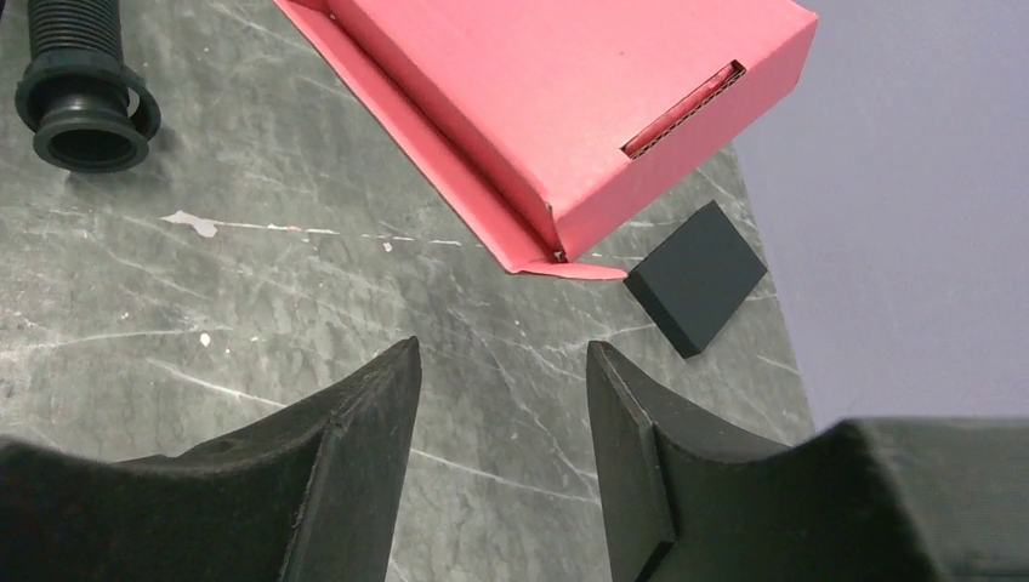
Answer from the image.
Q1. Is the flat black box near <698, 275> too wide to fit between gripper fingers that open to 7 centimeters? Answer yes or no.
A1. Yes

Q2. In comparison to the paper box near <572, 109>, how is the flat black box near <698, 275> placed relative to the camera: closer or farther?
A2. farther

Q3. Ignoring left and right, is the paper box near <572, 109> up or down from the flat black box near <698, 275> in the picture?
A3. up

